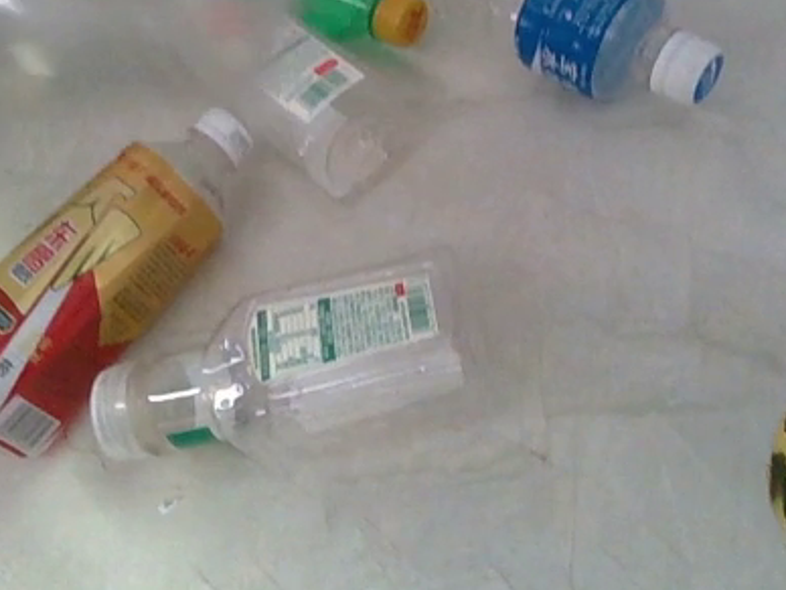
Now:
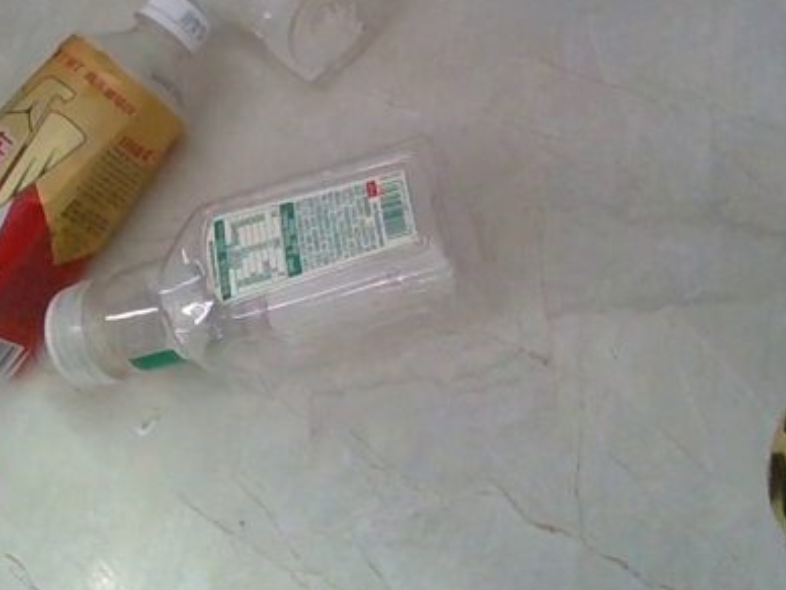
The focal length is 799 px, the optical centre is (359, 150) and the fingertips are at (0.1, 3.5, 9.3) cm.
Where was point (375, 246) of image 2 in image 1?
[401, 339]
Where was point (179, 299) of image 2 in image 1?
[220, 379]
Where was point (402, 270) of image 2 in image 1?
[424, 362]
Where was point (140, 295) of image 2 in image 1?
[179, 378]
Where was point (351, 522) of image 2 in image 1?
out of view
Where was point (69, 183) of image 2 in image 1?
[123, 272]
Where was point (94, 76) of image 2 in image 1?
[153, 178]
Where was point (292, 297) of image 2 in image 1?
[325, 381]
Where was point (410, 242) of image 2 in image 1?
[432, 337]
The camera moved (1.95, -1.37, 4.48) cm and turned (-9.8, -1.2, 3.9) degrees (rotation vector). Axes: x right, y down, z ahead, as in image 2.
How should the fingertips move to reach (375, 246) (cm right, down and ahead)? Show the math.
Same point in image 1: (401, 339)
Lens distortion: small
With the camera's turn undone = (401, 339) rotated by (9.8, 1.2, -3.9) degrees = (424, 196)
Parallax in y = 196 - 246 = -50 px
Pixels from centre = 196 - 150 = 46 px
Depth = (focal length * move down - pixels from centre * move ahead) / parallax = (799 * (-1.37) - 46 * 4.48) / (-50) = (-1094.63 - 206.08) / (-50) = -1300.71 / (-50) = 26.0 cm
Right of the camera = (x - centre x) * depth / focal length = (375 - 359) * 26.0 / 799 = 0.5 cm
Down from the camera = (y - centre y) * depth / focal length = (246 - 150) * 26.0 / 799 = 3.1 cm
Offset = (right, down, depth) - fingertips = (0.5, 3.1, 26.0) - (0.1, 3.5, 9.3) = (0.4, -0.4, 16.7) cm
Between the fingers? no
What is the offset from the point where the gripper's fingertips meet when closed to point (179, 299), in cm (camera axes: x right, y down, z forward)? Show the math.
Same point in image 1: (220, 379)
Lens distortion: small
With the camera's turn undone = (220, 379) rotated by (9.8, 1.2, -3.9) degrees = (252, 244)
Parallax in x = 252 - 179 = 73 px
Pixels from centre = 252 - 359 = -107 px
Depth = (focal length * move right - pixels from centre * move ahead) / parallax = (799 * 1.95 - (-107) * 4.48) / 73 = (1558.05 - (-479.36)) / 73 = 2037.41 / 73 = 27.9 cm
Right of the camera = (x - centre x) * depth / focal length = (179 - 359) * 27.9 / 799 = -6.3 cm
Down from the camera = (y - centre y) * depth / focal length = (299 - 150) * 27.9 / 799 = 5.2 cm
Offset = (right, down, depth) - fingertips = (-6.3, 5.2, 27.9) - (0.1, 3.5, 9.3) = (-6.4, 1.7, 18.6) cm
Between the fingers? no
